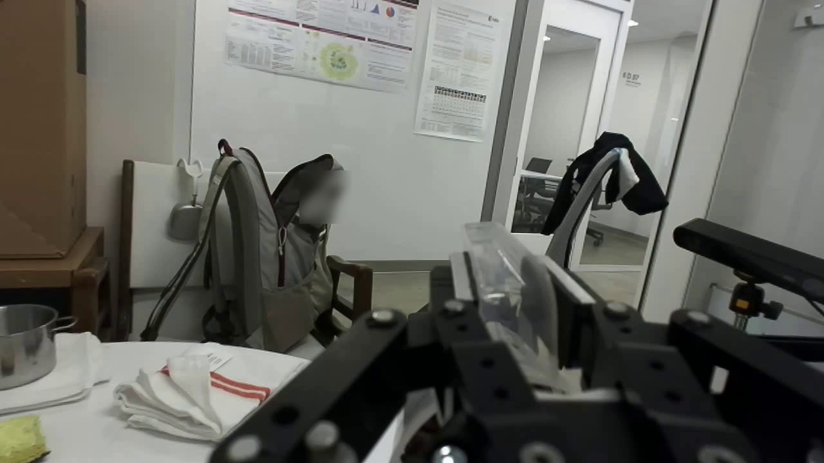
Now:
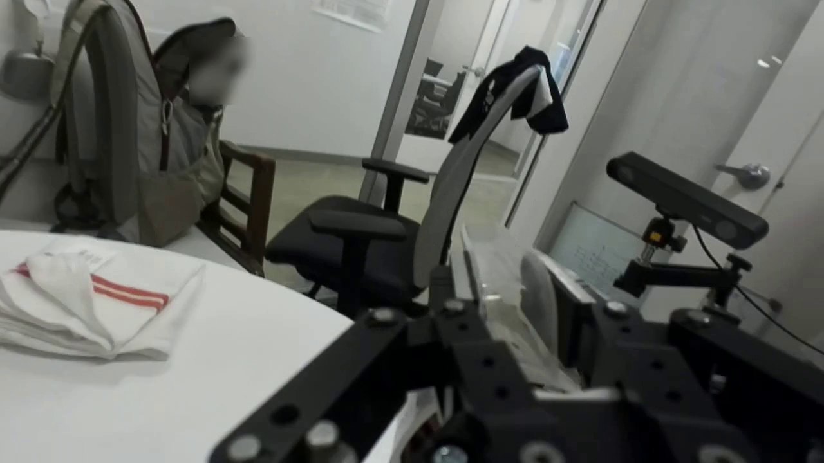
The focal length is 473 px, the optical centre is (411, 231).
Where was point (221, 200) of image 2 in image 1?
[333, 310]
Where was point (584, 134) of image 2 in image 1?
[705, 214]
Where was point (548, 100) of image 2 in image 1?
[634, 179]
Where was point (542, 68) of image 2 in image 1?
[622, 150]
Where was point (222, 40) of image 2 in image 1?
[323, 173]
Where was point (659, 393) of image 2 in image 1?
on the gripper
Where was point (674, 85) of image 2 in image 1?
[802, 143]
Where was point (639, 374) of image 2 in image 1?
on the gripper
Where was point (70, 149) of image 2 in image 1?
[215, 276]
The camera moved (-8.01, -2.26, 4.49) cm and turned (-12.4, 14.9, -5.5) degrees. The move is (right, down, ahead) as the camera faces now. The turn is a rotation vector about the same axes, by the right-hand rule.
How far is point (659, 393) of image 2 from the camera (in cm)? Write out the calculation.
Match in image 1: it moves with the camera, so can't triangulate
Depth by eye ≈ 8.9 cm
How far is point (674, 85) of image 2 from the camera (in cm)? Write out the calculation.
Match in image 1: (802, 143)
Lens distortion: small
With the camera's turn undone = (802, 143) rotated by (12.4, -14.9, 5.5) degrees = (652, 84)
Disparity in x = 652 - 674 = -22 px
Pixels from centre = 652 - 411 = 241 px
Depth = (focal length × move right - pixels from centre × move ahead) / disparity = (473 × (-8.01) - 241 × 4.49) / (-22) = (-3788.73 - 1082.09) / (-22) = -4870.82 / (-22) = 221.4 cm
